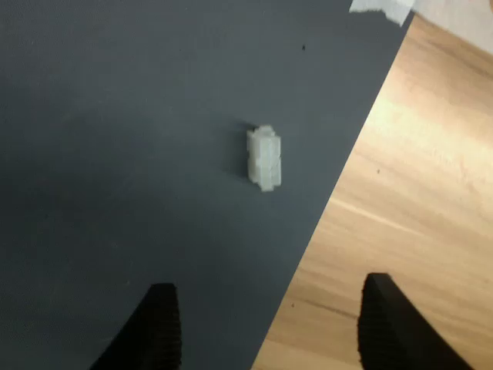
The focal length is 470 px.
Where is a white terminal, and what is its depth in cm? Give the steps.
Location: (263, 140)
Endpoints: (263, 125), (265, 190)
Span in the image = sqrt((265 - 263)^2 + (190 - 125)^2) = 65 px
True span ≈ 3.3 cm
Depth = focal length * true span / span in the image = 470 * 3.3 / 65 = 23.9 cm
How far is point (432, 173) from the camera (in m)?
0.267
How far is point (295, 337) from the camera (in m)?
0.136
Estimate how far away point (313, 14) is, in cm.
23.1
